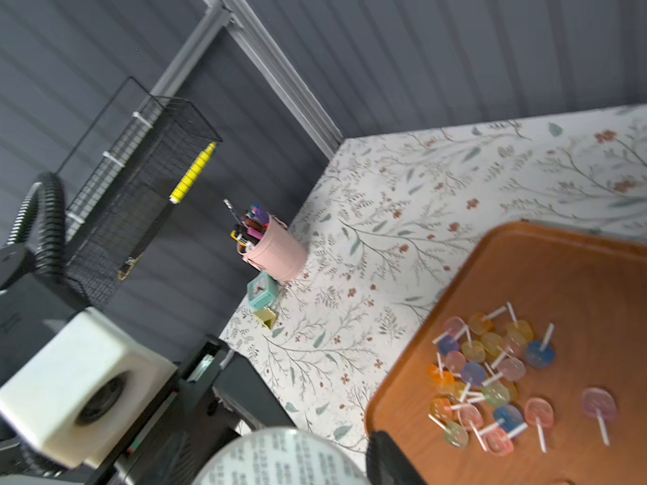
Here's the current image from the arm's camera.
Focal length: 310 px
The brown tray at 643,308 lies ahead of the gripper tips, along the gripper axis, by 16.8 centimetres.
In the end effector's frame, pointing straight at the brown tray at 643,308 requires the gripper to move down.
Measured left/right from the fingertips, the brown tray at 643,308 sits 30.8 centimetres to the right.
